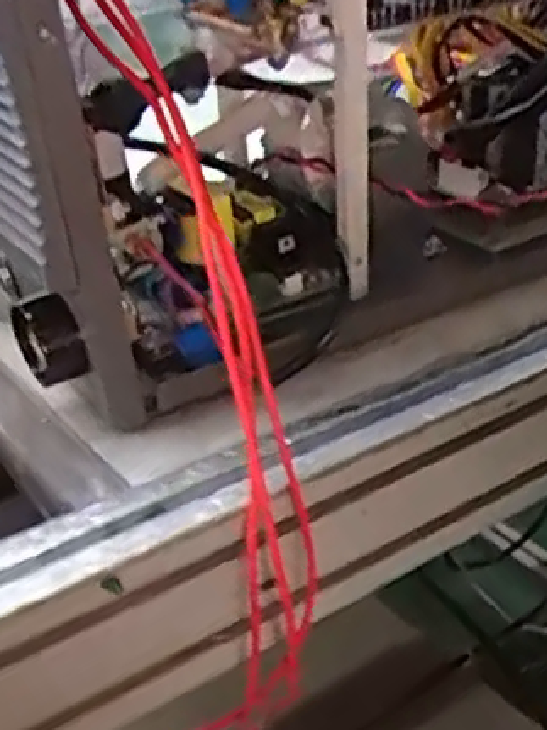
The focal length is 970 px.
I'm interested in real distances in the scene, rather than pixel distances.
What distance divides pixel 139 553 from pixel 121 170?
179 mm

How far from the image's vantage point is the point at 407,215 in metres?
0.572

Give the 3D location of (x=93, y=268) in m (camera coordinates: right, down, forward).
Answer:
(-0.071, -0.037, 0.394)

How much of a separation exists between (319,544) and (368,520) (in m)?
0.027

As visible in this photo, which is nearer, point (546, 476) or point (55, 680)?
point (55, 680)

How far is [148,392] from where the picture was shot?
452 millimetres

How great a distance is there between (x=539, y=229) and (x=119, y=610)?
0.356 metres

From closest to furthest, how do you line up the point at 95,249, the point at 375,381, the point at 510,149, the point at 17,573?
the point at 17,573 → the point at 95,249 → the point at 375,381 → the point at 510,149

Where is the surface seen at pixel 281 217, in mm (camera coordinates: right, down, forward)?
(5, -78, 534)

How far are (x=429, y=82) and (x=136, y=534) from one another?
0.388 metres

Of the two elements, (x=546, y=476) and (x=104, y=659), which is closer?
(x=104, y=659)

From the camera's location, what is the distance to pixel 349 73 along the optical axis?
0.466 m

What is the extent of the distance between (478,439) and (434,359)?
45mm

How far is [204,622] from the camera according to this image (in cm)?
37.9

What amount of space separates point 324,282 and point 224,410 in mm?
115

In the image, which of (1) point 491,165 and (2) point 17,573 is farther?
(1) point 491,165

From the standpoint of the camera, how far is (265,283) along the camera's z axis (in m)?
0.492

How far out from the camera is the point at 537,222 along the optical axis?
1.913ft

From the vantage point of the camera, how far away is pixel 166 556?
35.4 centimetres

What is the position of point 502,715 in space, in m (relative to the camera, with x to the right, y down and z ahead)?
(0.225, 0.344, 0.917)

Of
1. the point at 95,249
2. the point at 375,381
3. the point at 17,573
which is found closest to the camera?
the point at 17,573

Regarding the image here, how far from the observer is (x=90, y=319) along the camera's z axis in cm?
40.7

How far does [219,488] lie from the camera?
1.243 ft
